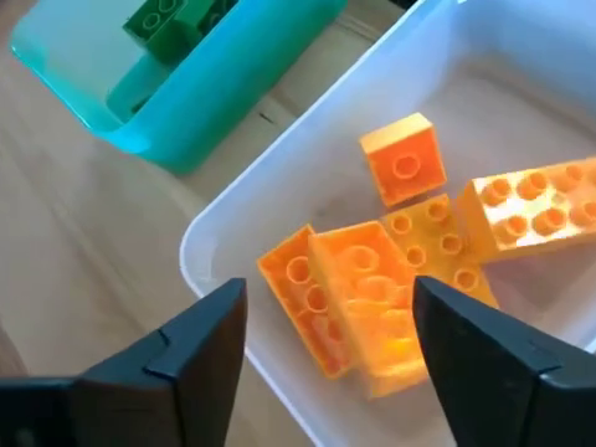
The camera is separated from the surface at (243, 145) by 25 centimeters.
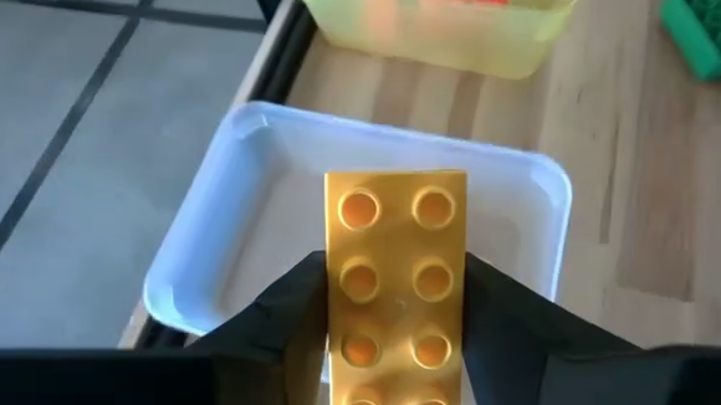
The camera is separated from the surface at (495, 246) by 24 centimeters.
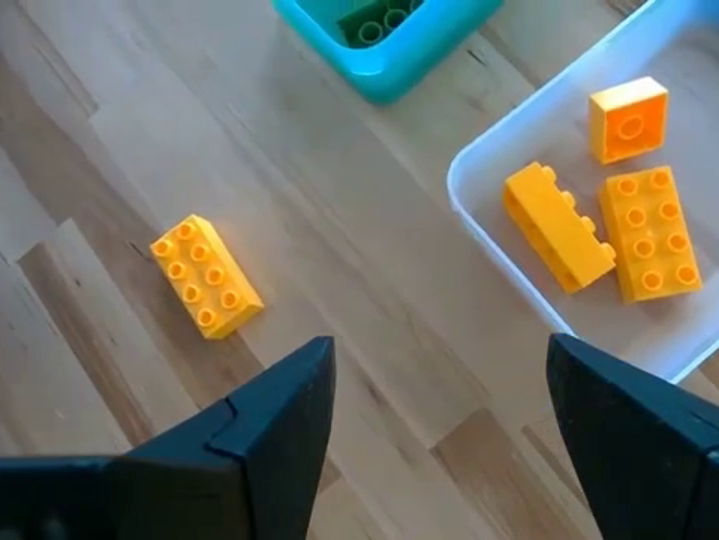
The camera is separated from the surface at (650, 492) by 7 centimeters.
